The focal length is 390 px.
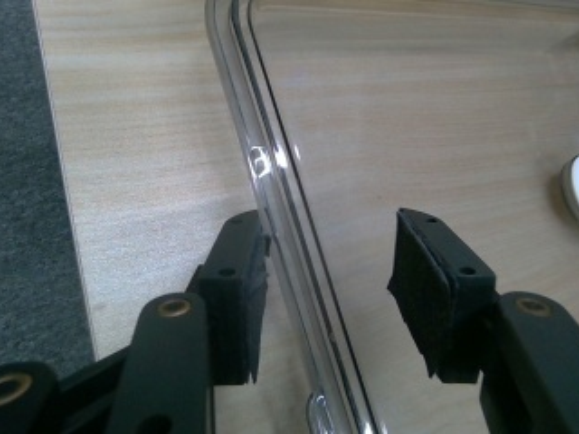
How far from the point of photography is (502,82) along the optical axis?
185mm

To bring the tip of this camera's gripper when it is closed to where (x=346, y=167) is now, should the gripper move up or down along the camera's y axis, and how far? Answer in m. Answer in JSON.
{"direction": "up", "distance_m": 0.025}

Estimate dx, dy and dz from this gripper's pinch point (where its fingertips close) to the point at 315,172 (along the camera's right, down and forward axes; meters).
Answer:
(-0.002, -0.022, 0.015)

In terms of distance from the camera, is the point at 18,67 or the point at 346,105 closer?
the point at 346,105

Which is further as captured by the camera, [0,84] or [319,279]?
[0,84]

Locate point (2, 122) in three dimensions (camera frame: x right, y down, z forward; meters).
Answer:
(-0.524, -0.174, 0.718)

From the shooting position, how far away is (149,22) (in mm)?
126

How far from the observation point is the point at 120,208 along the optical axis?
0.103 metres

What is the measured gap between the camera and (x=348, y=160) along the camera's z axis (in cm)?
13.6

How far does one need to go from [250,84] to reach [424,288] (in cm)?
8.1

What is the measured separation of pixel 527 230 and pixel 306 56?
0.111 m

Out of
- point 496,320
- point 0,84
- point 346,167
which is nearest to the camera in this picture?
point 496,320

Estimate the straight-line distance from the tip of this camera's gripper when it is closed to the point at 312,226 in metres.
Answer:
0.010

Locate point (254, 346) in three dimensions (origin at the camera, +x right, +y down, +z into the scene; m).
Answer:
(-0.007, 0.025, 0.075)

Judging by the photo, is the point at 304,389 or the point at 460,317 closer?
the point at 460,317

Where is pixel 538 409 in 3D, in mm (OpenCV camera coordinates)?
(33, 26, 51)

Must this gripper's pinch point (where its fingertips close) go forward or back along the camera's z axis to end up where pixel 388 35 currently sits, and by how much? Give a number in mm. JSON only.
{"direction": "forward", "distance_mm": 53}

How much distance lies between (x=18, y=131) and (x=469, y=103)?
806 mm

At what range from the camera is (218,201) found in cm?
11.3

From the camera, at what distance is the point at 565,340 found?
0.193 feet

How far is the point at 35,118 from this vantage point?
740 mm

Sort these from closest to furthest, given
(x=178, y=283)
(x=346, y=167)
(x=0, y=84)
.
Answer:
(x=178, y=283)
(x=346, y=167)
(x=0, y=84)

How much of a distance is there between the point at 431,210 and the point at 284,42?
8.1cm

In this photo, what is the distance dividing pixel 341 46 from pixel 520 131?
9.3 centimetres

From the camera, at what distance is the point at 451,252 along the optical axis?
7.7 centimetres

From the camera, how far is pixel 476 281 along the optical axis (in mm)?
68

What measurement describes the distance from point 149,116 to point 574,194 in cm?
17.2
